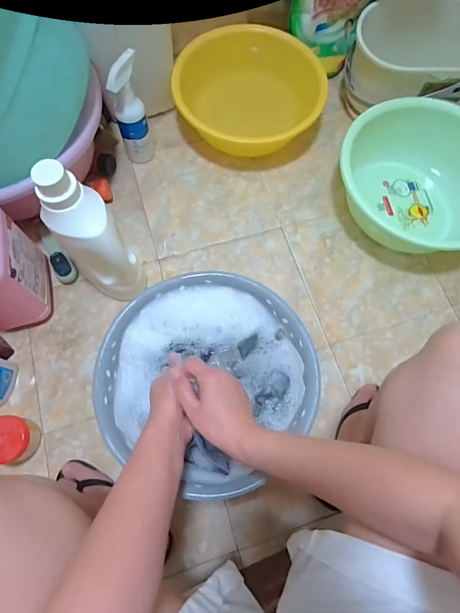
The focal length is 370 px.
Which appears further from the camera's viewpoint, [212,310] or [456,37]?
[456,37]

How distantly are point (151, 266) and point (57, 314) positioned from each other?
0.656ft

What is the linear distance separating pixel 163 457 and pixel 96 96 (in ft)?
2.019

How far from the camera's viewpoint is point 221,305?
53.0 cm

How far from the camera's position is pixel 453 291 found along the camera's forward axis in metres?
0.771

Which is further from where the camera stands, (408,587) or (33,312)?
(33,312)

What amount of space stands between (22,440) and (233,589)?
38.2 centimetres

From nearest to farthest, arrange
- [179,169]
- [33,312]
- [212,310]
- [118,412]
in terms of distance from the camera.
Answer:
1. [118,412]
2. [212,310]
3. [33,312]
4. [179,169]

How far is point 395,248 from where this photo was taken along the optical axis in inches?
30.79

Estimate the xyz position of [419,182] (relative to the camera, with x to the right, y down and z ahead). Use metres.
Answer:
(0.423, -0.278, 0.824)

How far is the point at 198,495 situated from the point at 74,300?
449 millimetres

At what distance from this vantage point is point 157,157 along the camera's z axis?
0.812 meters

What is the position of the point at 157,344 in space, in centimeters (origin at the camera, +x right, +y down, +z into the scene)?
(-10.1, 5.3, 51.5)

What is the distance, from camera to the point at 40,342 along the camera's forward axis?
2.252 feet

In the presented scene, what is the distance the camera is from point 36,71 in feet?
1.735

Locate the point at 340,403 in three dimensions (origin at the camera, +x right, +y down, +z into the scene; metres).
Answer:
(0.206, 0.181, 0.691)

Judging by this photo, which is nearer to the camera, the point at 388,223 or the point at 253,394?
the point at 253,394

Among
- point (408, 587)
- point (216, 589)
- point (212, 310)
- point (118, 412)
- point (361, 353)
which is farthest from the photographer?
point (361, 353)

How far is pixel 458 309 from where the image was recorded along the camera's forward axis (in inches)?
30.48

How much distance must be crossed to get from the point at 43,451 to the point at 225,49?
823 millimetres

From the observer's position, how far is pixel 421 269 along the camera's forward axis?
794mm

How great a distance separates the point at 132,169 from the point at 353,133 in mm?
464

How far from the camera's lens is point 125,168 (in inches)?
31.75
